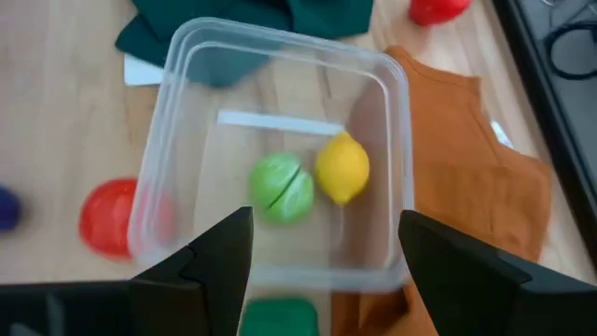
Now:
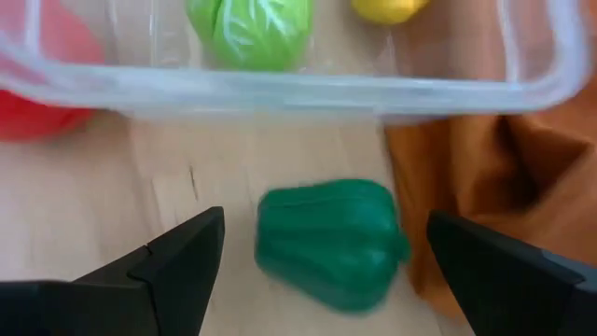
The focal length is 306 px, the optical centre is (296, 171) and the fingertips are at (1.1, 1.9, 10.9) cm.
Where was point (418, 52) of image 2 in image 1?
[355, 228]
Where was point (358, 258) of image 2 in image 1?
out of view
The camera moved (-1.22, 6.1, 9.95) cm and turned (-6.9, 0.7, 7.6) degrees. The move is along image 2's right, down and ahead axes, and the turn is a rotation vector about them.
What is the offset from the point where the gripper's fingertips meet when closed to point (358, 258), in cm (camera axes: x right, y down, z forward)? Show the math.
In image 1: out of view, so can't triangulate
Depth by eye ≈ 9.7 cm
Right of the camera = (x - centre x) * depth / focal length = (358 - 296) * 9.7 / 306 = 2.0 cm
Down from the camera = (y - centre y) * depth / focal length = (258 - 171) * 9.7 / 306 = 2.8 cm
From the fingertips = (right, down, depth) - fingertips = (2.0, 2.8, 9.7) - (1.1, 1.9, 10.9) = (0.9, 0.9, -1.2) cm
Would the fingertips close on that exact spot? yes
